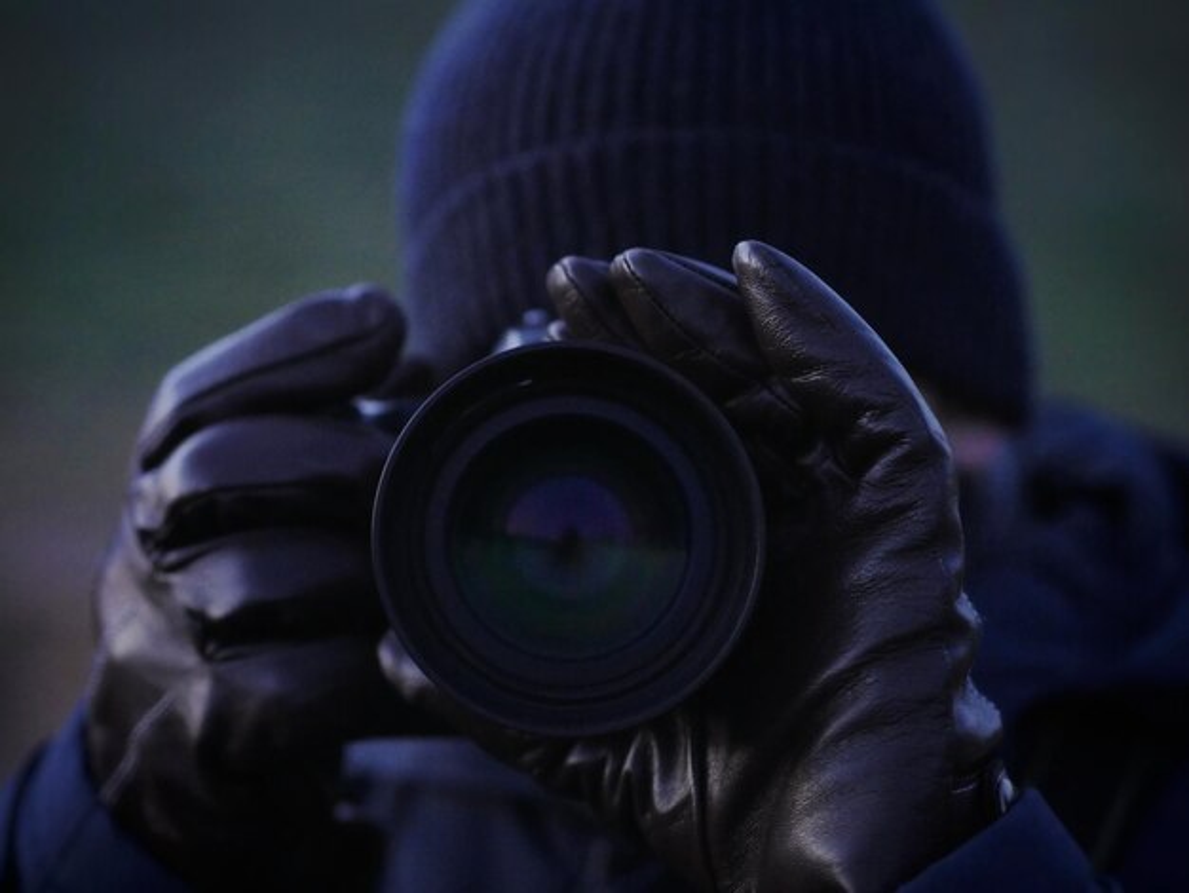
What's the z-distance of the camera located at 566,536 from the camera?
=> approximately 20.1 inches
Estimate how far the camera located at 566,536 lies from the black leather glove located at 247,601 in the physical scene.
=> approximately 3.4 inches
